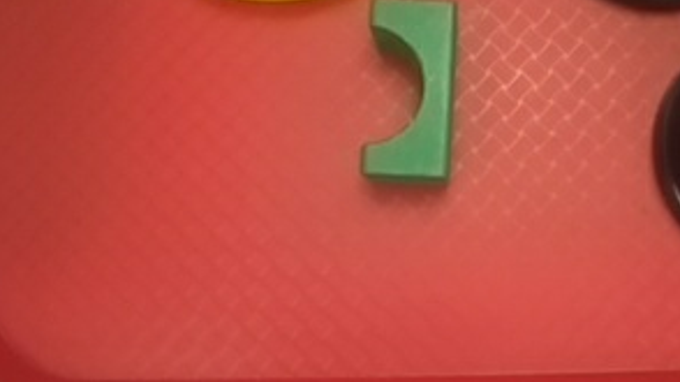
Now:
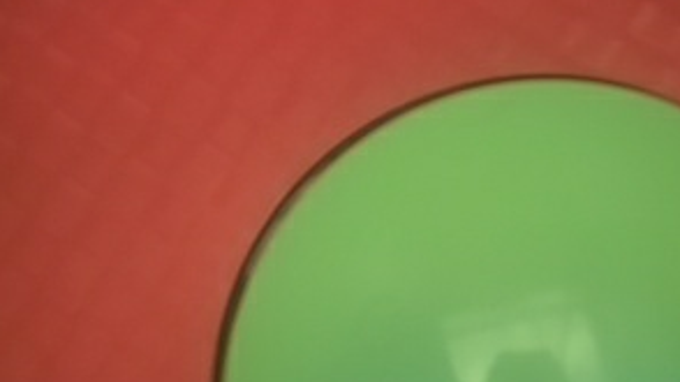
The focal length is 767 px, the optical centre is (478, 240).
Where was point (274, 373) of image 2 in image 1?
out of view
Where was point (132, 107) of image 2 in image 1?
out of view
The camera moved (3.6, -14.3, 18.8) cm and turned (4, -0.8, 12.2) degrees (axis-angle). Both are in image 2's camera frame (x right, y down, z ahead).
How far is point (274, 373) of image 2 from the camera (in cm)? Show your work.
Match in image 1: out of view, so can't triangulate
Depth by eye ≈ 7.9 cm
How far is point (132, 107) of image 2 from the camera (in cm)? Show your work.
Match in image 1: out of view, so can't triangulate
Depth by eye ≈ 11.9 cm
